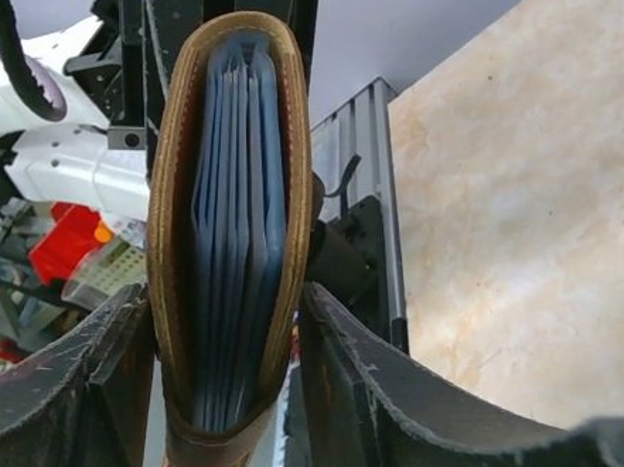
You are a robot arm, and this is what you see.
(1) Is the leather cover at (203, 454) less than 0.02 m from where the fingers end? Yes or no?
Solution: No.
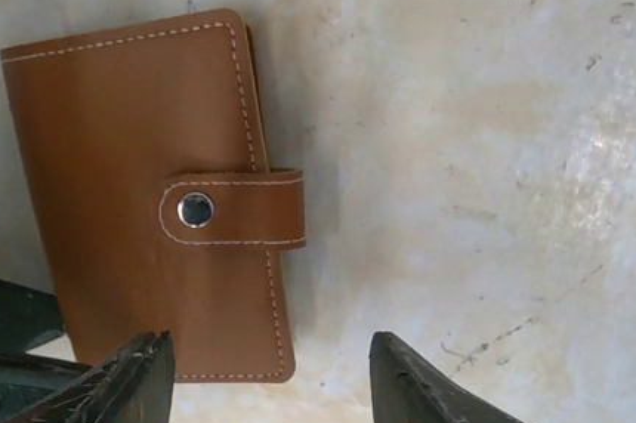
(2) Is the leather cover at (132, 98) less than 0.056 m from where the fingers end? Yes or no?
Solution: No.
